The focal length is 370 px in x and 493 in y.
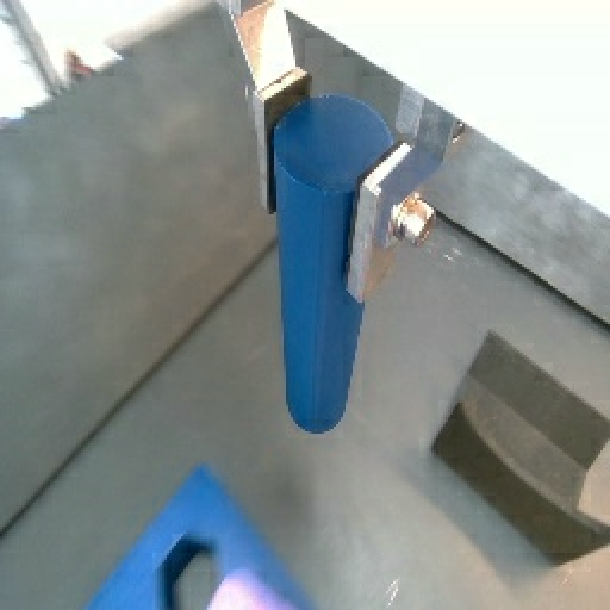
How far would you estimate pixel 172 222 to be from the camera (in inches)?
15.40

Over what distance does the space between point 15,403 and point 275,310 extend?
249 mm

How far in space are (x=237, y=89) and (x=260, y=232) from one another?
0.415 ft

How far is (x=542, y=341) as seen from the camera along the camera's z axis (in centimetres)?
41.2

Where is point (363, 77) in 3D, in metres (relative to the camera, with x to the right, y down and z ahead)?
(0.093, -0.245, 0.526)

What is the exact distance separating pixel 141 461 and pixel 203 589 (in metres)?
0.106

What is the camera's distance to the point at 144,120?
37.2cm

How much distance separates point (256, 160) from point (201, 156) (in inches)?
2.72

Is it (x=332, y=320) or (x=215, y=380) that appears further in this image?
(x=215, y=380)

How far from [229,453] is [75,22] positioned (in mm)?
418

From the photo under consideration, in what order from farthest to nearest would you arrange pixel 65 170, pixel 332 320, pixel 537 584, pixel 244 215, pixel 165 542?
pixel 244 215, pixel 65 170, pixel 537 584, pixel 165 542, pixel 332 320

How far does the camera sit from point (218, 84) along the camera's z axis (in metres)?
0.417

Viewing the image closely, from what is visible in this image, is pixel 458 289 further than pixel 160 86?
Yes

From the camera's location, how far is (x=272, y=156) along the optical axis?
0.143m

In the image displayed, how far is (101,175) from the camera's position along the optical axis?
13.77 inches

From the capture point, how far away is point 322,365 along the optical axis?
18.4 cm

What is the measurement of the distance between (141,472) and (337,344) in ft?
0.824

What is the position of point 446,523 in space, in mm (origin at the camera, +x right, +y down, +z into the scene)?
(130, 141, 324)

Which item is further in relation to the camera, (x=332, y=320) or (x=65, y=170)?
(x=65, y=170)

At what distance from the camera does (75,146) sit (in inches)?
13.26

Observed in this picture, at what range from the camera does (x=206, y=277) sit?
0.416 metres

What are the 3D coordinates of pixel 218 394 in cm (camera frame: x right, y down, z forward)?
(-8.1, 6.6, 37.8)

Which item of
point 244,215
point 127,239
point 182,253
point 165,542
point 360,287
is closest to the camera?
point 360,287
